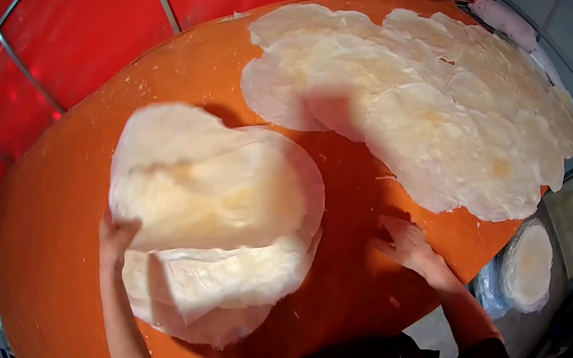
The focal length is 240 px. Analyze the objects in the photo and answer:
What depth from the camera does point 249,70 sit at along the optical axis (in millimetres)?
673

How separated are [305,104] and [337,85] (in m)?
0.115

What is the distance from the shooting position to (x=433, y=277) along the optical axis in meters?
0.308

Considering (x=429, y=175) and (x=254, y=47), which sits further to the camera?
(x=254, y=47)

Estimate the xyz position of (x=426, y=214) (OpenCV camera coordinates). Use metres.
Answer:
(0.319, 0.085, 0.471)

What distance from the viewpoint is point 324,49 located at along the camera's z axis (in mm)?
672

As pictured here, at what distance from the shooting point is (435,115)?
569mm

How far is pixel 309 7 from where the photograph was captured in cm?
80.8

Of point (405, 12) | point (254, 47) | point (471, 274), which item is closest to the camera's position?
point (471, 274)

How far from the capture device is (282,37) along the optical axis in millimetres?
716

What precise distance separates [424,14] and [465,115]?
75.7 cm

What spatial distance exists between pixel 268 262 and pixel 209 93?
0.503 m

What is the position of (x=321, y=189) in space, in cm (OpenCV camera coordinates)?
(7.3, 2.2, 49.5)

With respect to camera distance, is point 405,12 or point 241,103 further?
point 405,12

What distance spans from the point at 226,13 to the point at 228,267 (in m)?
1.036

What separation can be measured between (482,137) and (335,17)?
702 mm

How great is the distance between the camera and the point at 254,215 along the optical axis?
0.412 m

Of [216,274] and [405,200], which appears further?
[405,200]

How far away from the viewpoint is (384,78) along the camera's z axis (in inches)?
24.49

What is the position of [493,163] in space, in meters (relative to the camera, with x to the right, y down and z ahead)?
(0.611, -0.042, 0.504)

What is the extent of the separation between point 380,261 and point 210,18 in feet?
3.666

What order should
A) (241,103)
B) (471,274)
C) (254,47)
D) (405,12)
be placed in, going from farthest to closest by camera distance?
(405,12)
(254,47)
(241,103)
(471,274)

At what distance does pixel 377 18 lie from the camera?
819 millimetres
